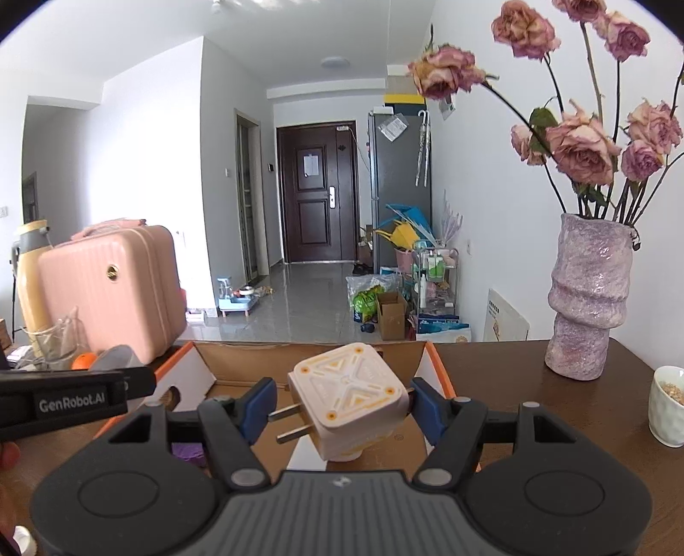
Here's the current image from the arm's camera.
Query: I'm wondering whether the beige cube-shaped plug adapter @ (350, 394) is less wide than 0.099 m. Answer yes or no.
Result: Yes.
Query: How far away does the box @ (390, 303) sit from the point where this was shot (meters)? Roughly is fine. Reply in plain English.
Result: I'd say 2.4 m.
